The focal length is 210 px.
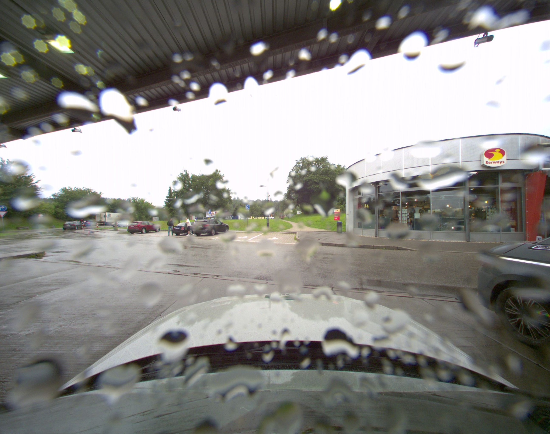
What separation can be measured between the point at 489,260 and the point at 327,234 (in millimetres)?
13471

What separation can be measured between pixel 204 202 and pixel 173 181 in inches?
387

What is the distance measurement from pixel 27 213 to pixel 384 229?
213 feet

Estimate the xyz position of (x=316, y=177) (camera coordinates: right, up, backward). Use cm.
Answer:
(744, 745, -4077)

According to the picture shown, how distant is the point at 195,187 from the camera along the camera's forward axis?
2015 inches

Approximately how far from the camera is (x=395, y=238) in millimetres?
12468

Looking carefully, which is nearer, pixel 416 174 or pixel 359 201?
pixel 416 174

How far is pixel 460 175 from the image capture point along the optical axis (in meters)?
11.7

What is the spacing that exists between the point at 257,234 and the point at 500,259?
702 inches

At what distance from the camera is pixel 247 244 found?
12.6 metres

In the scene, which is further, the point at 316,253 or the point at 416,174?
the point at 416,174

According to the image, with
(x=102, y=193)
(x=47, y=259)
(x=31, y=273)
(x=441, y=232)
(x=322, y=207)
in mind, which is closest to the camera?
(x=31, y=273)

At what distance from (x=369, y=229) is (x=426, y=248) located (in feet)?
17.9

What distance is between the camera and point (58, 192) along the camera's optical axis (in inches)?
2168

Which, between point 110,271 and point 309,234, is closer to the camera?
point 110,271

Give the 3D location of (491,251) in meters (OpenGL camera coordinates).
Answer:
(2.92, -0.49, -2.83)

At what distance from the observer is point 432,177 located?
12.1 m

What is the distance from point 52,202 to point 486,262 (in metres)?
85.3

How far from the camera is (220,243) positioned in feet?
43.0

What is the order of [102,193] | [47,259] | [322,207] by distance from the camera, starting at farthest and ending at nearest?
[102,193] → [322,207] → [47,259]

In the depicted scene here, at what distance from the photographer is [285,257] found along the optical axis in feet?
25.8

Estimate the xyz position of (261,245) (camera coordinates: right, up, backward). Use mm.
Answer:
(-967, -1666, -11579)

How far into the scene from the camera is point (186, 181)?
5263 centimetres
